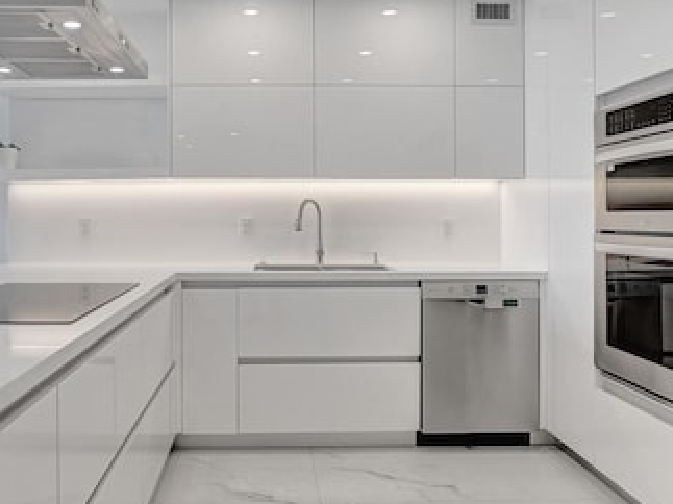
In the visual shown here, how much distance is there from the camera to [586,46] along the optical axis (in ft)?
10.0

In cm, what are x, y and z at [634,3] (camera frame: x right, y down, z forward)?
(113, -96, 265)

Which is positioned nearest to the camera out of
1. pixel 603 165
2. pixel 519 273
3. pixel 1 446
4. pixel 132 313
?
pixel 1 446

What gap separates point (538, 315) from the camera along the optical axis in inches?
143

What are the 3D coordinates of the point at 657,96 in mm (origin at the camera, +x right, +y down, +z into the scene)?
(1145, -563, 2511)

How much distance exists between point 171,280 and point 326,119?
1255 mm

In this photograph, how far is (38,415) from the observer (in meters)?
1.24

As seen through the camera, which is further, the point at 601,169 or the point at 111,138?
the point at 111,138

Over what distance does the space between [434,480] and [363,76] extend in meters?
2.10

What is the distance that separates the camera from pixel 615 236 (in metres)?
2.84

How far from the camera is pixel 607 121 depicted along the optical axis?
289 centimetres

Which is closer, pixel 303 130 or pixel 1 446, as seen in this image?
pixel 1 446

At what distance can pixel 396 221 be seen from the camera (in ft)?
13.7

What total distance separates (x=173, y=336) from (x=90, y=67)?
134cm

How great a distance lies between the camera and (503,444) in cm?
370

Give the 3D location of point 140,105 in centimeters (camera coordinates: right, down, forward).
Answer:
(-118, -89, 395)

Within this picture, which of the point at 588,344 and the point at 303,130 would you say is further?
the point at 303,130

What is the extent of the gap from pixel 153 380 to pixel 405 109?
205cm

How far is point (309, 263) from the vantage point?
409 cm

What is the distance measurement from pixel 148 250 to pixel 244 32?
4.64ft

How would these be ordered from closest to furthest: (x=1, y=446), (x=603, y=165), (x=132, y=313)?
(x=1, y=446), (x=132, y=313), (x=603, y=165)

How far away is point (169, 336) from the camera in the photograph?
10.3 ft

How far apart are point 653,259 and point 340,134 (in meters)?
1.76
